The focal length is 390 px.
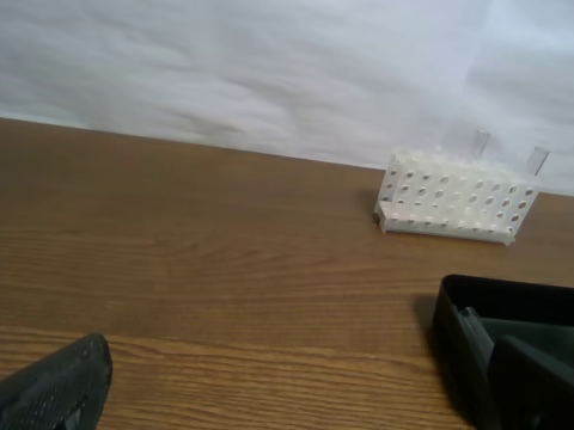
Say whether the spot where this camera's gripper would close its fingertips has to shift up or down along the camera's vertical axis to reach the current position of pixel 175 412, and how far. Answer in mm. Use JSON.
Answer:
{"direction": "down", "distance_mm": 91}

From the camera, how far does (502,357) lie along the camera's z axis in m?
0.089

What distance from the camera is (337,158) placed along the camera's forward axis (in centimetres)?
63.9

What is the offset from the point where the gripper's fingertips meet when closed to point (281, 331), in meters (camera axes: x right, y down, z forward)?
(-0.007, 0.060, 0.223)

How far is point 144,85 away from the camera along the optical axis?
0.573 metres

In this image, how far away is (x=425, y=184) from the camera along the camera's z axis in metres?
0.448

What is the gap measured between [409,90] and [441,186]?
20.3cm

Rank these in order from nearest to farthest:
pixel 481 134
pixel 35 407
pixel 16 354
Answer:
pixel 35 407 < pixel 16 354 < pixel 481 134

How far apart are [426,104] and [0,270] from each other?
56.9 centimetres

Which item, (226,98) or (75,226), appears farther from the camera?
(226,98)

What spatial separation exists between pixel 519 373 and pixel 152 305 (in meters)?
0.294

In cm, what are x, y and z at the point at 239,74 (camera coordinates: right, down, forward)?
(-6.8, -20.5, 56.7)

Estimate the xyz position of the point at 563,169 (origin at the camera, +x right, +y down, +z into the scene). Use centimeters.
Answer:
(47.9, -8.0, 65.1)

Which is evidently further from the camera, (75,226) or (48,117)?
(48,117)

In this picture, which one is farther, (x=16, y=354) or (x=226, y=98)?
(x=226, y=98)

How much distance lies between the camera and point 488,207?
0.465m

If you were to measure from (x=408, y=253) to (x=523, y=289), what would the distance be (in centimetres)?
12.5

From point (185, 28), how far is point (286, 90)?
0.528ft

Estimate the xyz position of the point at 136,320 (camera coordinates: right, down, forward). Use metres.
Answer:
(-0.118, 0.083, 0.307)

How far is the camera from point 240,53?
550mm

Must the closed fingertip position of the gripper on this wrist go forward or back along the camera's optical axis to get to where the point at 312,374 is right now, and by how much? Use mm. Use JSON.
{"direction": "forward", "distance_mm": 192}

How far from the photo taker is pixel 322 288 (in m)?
0.372

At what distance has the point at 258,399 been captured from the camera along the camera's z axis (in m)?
0.266

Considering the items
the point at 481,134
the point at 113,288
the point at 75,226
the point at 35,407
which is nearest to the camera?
the point at 35,407

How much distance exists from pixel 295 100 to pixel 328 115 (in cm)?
5.5

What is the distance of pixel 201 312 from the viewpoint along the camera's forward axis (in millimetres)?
325

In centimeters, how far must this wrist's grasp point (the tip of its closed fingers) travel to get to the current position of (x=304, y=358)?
21.6
